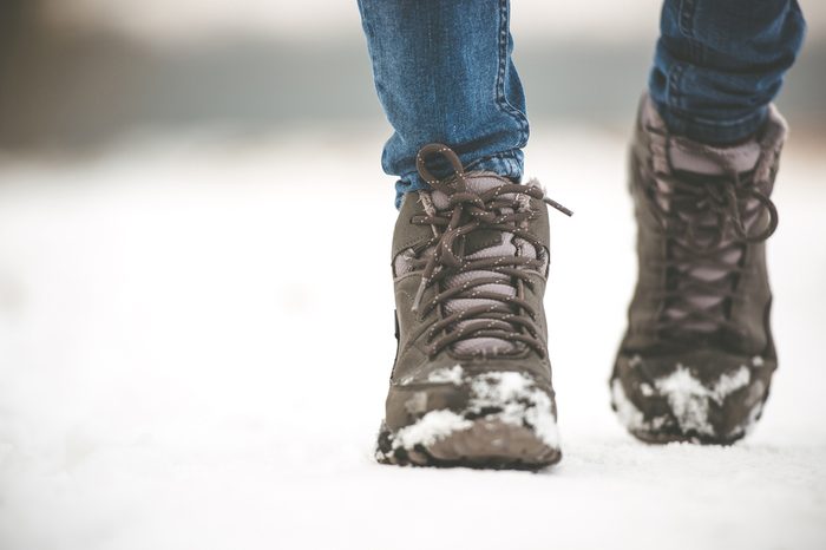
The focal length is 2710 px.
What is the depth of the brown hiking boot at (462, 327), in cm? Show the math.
Edge pixels: (452, 149), (439, 468)
Real size ≈ 19.4 cm
Size in pixels = √((452 − 439)² + (468 − 149)²) = 319 px
Distance from the camera = focal length × real size / size in pixels = 2710 × 19.4 / 319 = 164.8 cm
